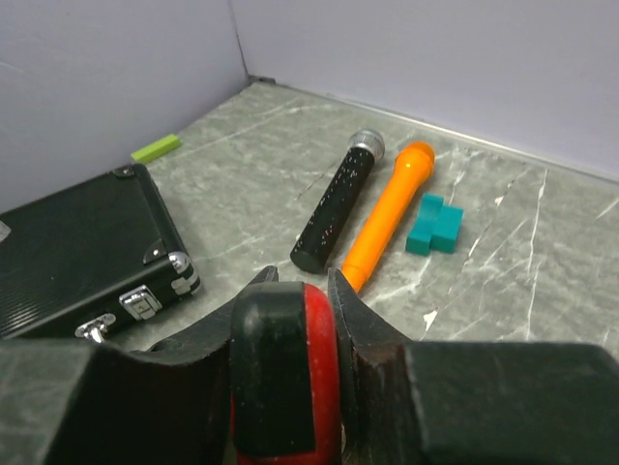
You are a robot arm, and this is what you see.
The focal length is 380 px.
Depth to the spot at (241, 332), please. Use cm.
7.6
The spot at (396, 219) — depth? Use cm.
43.2
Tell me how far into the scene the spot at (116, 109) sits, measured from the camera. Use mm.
590
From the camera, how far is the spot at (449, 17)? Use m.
0.489
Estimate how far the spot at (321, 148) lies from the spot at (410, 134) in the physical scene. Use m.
0.139
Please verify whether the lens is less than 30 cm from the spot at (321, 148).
no
